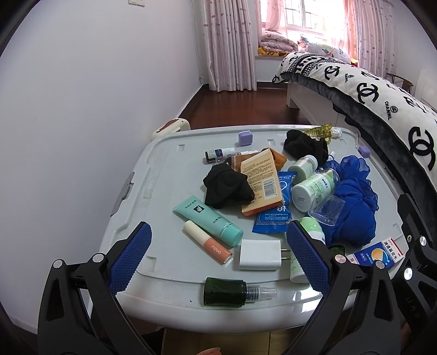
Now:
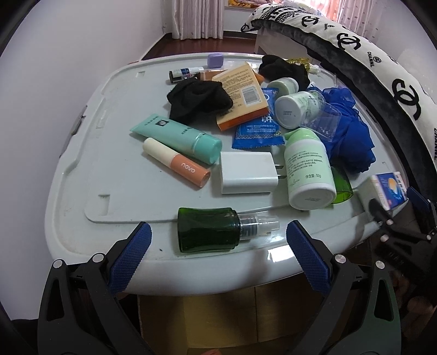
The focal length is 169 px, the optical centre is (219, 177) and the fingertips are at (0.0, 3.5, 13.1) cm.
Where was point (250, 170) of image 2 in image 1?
[261, 255]
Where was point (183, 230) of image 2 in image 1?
[208, 291]
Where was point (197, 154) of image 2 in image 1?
[224, 238]
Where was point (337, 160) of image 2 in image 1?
[338, 241]
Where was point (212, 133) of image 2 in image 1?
[237, 218]
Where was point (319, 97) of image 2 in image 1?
[333, 176]
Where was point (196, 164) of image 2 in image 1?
[222, 247]
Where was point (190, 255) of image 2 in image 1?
[211, 307]
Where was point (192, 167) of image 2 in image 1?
[219, 249]
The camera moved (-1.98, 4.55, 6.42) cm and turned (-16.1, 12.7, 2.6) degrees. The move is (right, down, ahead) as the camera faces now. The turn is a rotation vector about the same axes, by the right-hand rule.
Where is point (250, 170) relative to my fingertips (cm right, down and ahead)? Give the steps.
Same point in image 1: (261, 255)
Lens distortion: too large to triangulate
Depth ≈ 15.5 cm
Right of the camera = (x − centre x) × depth ÷ focal length = (250 − 219) × 15.5 ÷ 169 = 2.8 cm
Down from the camera = (y − centre y) × depth ÷ focal length = (170 − 177) × 15.5 ÷ 169 = -0.6 cm
From the fingertips = (right, down, depth) − fingertips = (2.8, -0.6, 15.5) − (0.0, 3.5, 13.1) = (2.8, -4.1, 2.4) cm
Between the fingers? no
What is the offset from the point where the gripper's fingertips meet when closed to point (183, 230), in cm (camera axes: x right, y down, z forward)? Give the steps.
Same point in image 1: (208, 291)
Lens distortion: too large to triangulate
Depth ≈ 12.4 cm
Right of the camera ≈ -2.8 cm
Down from the camera ≈ 4.1 cm
From the fingertips = (right, down, depth) − fingertips = (-2.8, 4.1, 12.4) − (0.0, 3.5, 13.1) = (-2.8, 0.6, -0.7) cm
Between the fingers? maybe
